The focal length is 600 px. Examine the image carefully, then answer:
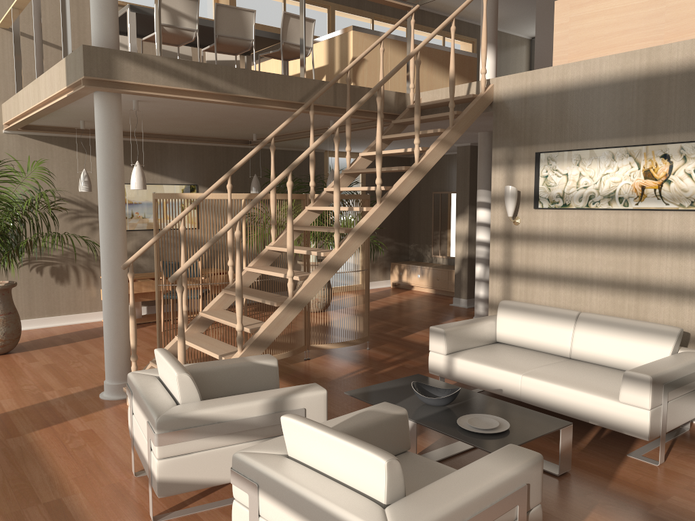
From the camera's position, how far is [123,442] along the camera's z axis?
3.94 metres

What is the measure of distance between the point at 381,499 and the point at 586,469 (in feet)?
6.69

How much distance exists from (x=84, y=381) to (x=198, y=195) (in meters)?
1.93

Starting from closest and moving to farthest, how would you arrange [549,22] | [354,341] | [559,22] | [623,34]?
[623,34]
[559,22]
[354,341]
[549,22]

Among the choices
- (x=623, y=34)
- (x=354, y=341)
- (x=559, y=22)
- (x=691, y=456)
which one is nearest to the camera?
(x=691, y=456)

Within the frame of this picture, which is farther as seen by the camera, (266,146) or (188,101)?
(266,146)

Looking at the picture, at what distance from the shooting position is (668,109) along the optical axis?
434 centimetres

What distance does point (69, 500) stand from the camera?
3.18 meters

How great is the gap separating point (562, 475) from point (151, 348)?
4.50m

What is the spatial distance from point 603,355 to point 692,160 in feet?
4.95

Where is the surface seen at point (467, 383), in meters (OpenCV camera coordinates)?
(0.91, 0.93, 4.54)

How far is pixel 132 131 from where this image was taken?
790cm

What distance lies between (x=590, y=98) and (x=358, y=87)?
2.18m

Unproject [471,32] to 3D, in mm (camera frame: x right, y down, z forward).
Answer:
(2455, -4526, 11928)

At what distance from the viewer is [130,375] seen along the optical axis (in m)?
3.49

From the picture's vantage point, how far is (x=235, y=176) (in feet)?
29.5

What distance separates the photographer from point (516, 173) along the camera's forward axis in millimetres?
5405

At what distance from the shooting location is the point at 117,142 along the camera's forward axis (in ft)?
15.3

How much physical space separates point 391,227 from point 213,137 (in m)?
3.83

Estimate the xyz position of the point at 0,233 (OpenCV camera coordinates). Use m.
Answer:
(-3.47, -0.28, 6.02)

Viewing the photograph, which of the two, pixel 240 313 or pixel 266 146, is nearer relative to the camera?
pixel 240 313

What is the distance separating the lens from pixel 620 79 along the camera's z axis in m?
4.61
